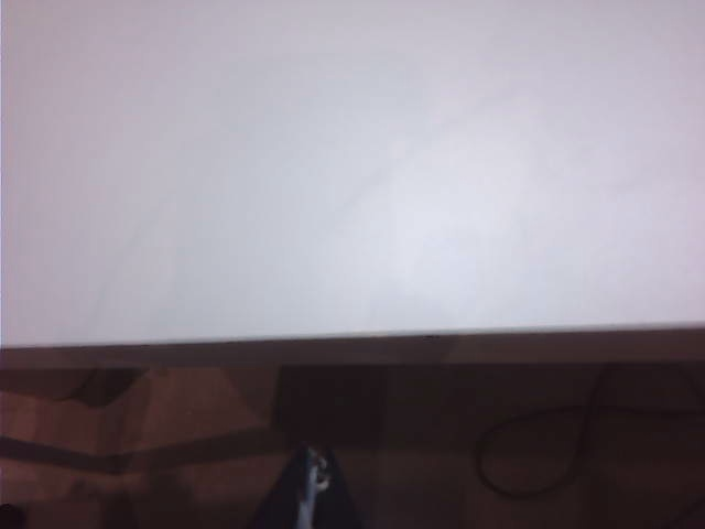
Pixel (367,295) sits 14.6 cm from the camera.
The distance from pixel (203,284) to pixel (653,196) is 13.7 cm.
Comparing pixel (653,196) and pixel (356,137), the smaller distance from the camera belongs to pixel (653,196).
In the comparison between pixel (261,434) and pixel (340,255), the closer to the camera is pixel (340,255).
